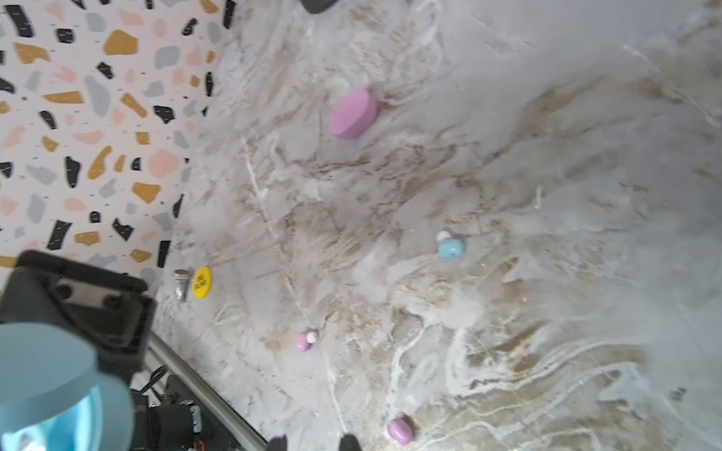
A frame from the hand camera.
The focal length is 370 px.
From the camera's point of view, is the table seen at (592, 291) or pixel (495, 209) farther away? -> Pixel (495, 209)
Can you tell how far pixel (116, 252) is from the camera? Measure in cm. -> About 66.8 centimeters
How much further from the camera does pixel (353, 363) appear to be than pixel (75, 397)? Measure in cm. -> About 28.3 centimeters
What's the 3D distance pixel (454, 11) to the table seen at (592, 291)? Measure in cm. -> About 29.0 centimeters
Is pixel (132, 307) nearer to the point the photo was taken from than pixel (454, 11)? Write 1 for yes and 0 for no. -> 1
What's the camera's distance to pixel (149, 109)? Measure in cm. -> About 68.6 centimeters
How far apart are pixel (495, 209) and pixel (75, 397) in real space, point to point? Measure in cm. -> About 31.3 centimeters
